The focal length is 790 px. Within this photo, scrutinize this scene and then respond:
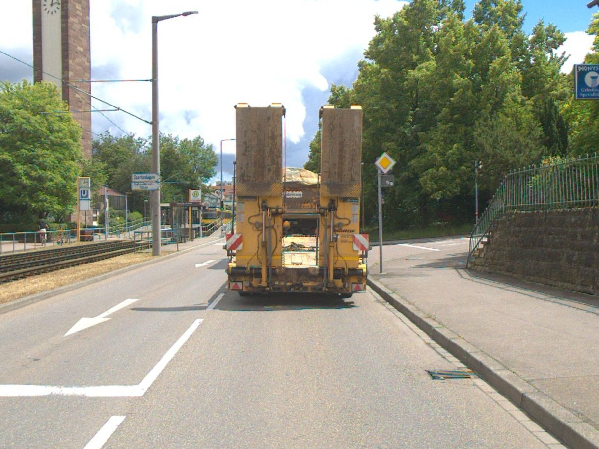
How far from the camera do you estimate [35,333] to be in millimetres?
10634

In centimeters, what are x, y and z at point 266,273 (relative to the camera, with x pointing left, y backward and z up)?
(58, -1381, -81)

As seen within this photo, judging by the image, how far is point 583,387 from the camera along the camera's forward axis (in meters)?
6.68

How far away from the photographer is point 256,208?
1392 centimetres

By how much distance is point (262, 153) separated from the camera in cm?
1373

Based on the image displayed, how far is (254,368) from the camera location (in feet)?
27.5

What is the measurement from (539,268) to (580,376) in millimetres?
9366

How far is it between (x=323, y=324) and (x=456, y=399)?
4.97 meters

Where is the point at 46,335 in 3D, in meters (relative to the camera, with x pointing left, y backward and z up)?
(3.38, -10.53, -1.42)

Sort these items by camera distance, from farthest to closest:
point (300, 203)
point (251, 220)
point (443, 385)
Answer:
point (300, 203) > point (251, 220) > point (443, 385)

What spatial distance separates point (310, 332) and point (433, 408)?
14.3ft

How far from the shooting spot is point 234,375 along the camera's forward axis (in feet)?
26.2

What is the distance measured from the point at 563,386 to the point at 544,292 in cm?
790

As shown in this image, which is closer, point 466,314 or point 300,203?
point 466,314

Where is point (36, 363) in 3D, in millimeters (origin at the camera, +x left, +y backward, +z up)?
(2818, -8464, -1417)

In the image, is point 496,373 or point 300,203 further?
point 300,203

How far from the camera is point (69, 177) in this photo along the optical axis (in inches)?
2257

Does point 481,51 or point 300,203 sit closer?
point 300,203

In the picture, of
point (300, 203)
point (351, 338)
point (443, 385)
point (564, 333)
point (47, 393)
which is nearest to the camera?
point (47, 393)

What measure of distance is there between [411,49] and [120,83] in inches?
956

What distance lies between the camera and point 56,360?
8.70 metres

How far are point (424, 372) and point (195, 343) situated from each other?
3153 millimetres

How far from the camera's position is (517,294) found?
14277mm
